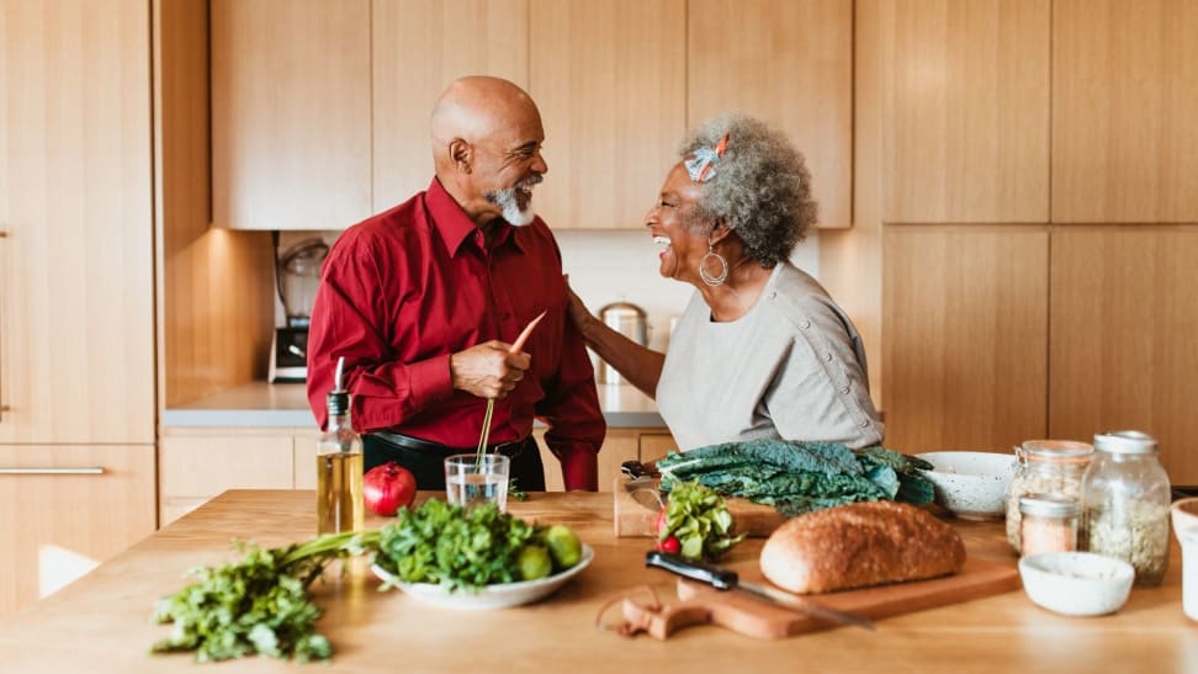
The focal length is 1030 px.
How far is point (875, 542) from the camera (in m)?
1.28
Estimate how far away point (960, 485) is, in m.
1.63
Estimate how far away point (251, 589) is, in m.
1.13
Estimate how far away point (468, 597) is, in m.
1.23
